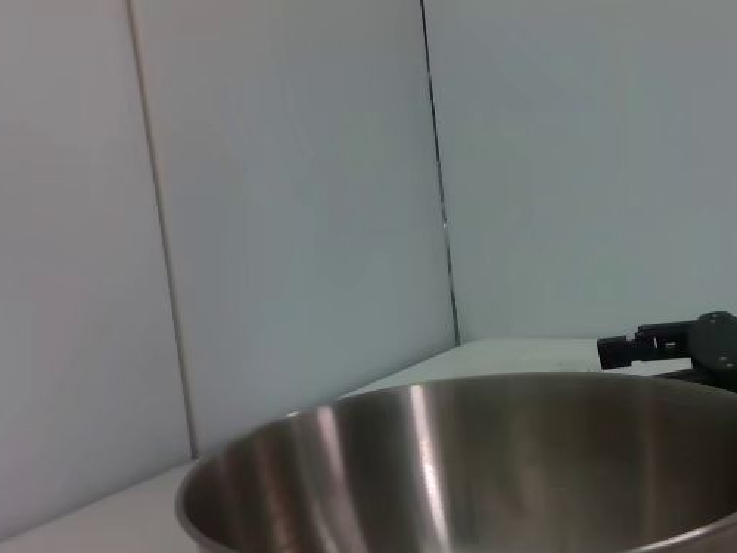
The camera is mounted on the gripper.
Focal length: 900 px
Which one is more in the foreground, the spot at (708,162) or the spot at (434,471)?
[A] the spot at (434,471)
[B] the spot at (708,162)
Answer: A
Can you tell if the spot at (177,81) is closer to the camera than the spot at (566,356)?
[A] No
[B] Yes
Answer: B
Quick one: depth of the spot at (653,33)?
[A] 179.8 cm
[B] 18.2 cm
[C] 83.8 cm
[D] 39.1 cm
Answer: C
Under 120 cm from the camera, the spot at (120,190)?
[A] No
[B] Yes
Answer: B
